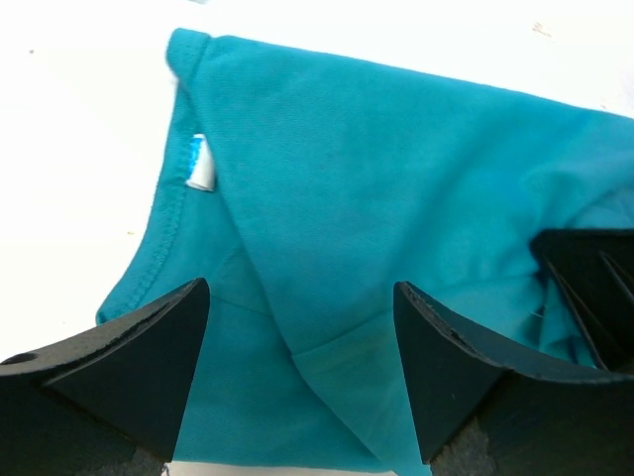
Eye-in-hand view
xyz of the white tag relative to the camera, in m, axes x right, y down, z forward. (-0.052, -0.029, 0.177)
